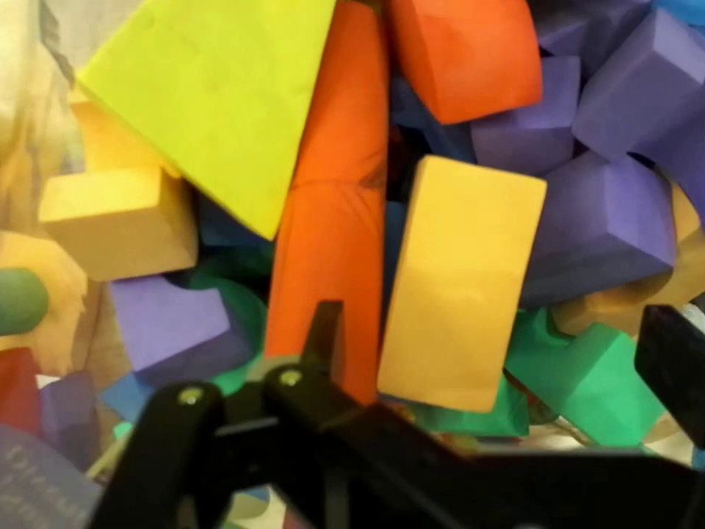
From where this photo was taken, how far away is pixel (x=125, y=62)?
~6.3 inches.
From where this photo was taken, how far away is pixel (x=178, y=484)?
~3.4 inches.
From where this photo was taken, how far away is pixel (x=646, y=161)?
~7.7 inches.
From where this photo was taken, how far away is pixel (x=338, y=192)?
~7.0 inches.
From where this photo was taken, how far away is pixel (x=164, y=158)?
~6.9 inches.
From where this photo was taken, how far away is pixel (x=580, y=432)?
~8.5 inches.
